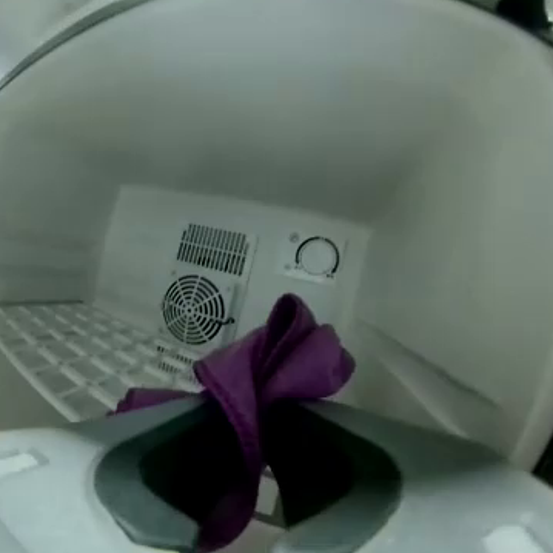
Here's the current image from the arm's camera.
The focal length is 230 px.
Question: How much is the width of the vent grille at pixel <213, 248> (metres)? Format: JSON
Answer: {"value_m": 0.048}

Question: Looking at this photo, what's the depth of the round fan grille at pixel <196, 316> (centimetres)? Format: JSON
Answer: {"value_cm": 25.6}

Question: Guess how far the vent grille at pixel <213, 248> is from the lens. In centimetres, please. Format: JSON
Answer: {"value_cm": 26.5}

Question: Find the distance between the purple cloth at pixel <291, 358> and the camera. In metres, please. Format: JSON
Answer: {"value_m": 0.096}

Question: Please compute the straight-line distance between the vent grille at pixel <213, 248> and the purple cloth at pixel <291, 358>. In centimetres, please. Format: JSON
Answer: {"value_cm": 19.2}

